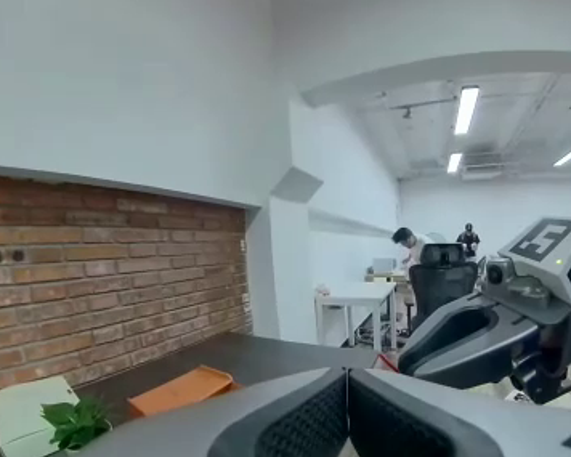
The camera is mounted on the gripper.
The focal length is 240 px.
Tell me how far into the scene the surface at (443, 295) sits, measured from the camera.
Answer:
1.53 meters
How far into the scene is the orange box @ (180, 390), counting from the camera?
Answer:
0.57 meters
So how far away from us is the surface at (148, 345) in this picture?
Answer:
0.93 meters
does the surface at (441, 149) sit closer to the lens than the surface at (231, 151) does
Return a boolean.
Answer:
false
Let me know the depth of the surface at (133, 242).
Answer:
0.97 meters
